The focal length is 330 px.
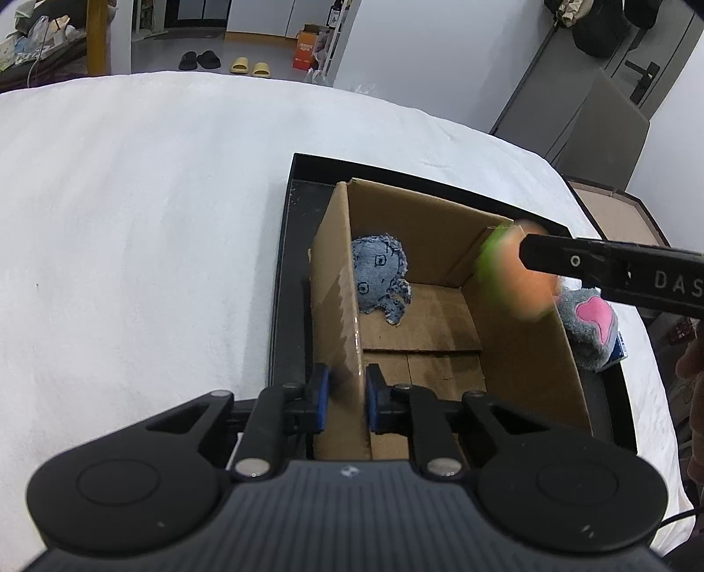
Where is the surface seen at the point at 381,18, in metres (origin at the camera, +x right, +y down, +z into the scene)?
(0.144, -1.167, 1.025)

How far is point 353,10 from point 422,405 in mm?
1562

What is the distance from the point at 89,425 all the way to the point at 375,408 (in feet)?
0.650

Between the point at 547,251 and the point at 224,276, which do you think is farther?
the point at 224,276

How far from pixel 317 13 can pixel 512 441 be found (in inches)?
104.91

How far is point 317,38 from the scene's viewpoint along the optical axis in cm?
151.9

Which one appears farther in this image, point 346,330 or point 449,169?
point 449,169

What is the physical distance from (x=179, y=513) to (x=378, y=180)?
35.5 cm

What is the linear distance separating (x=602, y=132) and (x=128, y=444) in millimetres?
1064

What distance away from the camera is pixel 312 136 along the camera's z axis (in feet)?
1.381

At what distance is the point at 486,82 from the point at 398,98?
0.470m

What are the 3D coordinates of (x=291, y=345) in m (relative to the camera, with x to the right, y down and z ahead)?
(-0.041, 0.038, 0.234)

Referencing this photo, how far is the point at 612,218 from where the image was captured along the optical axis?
0.615m

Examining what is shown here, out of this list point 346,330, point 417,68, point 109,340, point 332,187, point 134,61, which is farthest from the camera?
point 134,61

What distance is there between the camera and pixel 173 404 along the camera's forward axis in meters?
0.187

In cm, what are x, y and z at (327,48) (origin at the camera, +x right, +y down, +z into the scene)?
(-11.3, -133.0, 142.0)

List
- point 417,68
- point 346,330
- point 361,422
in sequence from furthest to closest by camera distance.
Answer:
point 417,68 → point 346,330 → point 361,422

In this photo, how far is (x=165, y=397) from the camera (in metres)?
0.188

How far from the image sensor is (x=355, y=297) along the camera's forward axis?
14.8cm

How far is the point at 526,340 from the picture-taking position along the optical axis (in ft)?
0.704

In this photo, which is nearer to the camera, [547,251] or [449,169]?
[547,251]

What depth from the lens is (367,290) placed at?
23.9 centimetres

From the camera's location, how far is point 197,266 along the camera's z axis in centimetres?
25.3
